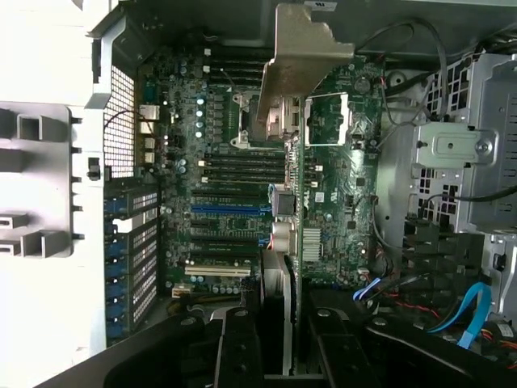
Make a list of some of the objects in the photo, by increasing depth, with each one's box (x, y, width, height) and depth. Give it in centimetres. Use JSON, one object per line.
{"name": "blue ribbon cable", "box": [429, 282, 62, 66], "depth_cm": 28.2}
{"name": "black cable", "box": [355, 21, 59, 32], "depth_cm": 31.6}
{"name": "black cable", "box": [415, 19, 34, 102], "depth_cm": 32.4}
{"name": "black cable", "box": [364, 271, 71, 33], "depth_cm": 32.5}
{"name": "blue ribbon cable", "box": [353, 278, 28, 23], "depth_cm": 33.6}
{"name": "black cable", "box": [418, 186, 99, 33], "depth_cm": 33.8}
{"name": "black cable", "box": [426, 287, 31, 44], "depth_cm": 34.3}
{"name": "green motherboard", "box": [138, 50, 245, 246], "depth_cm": 41.1}
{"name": "black cable", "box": [385, 72, 50, 25], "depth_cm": 41.6}
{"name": "grey plastic panel", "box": [0, 102, 72, 157], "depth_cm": 43.1}

